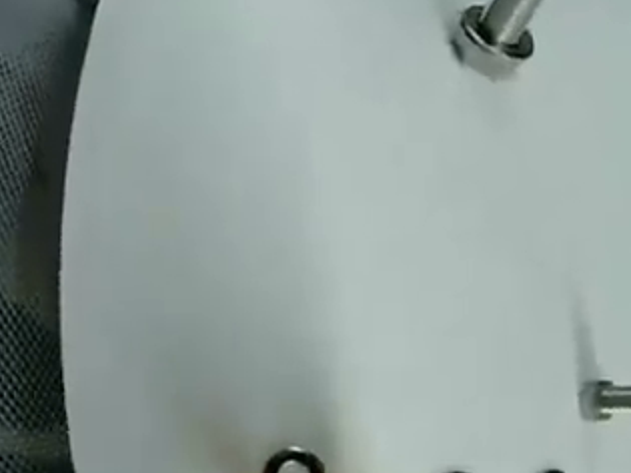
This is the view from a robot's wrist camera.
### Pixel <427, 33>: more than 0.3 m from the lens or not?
No

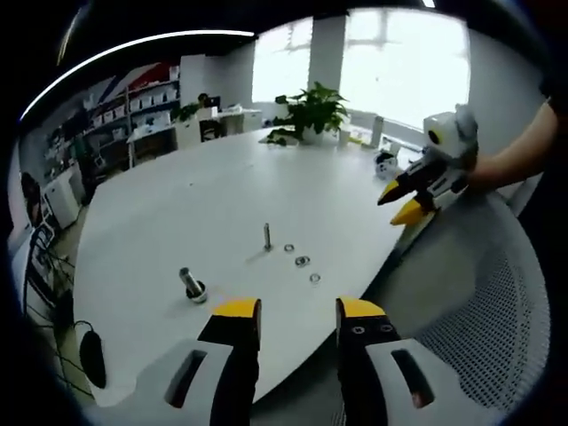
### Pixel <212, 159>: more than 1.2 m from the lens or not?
No

